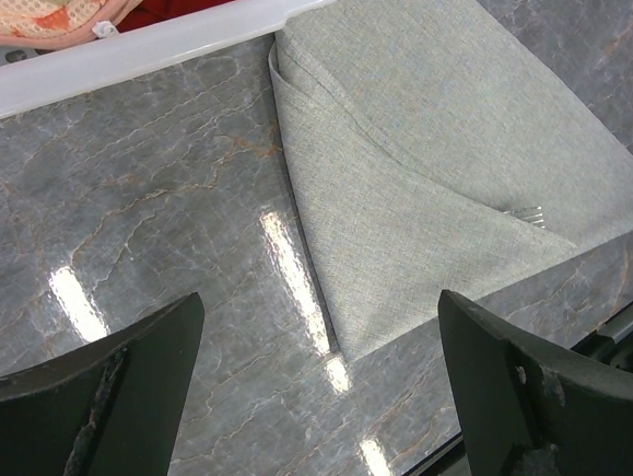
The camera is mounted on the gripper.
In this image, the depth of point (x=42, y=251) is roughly 10.2 inches.
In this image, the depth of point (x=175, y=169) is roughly 11.3 inches.
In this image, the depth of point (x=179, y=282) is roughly 11.4 inches.
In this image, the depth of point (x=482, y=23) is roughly 14.8 inches.
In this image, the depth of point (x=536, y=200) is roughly 16.2 inches.
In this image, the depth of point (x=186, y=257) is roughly 11.5 inches.
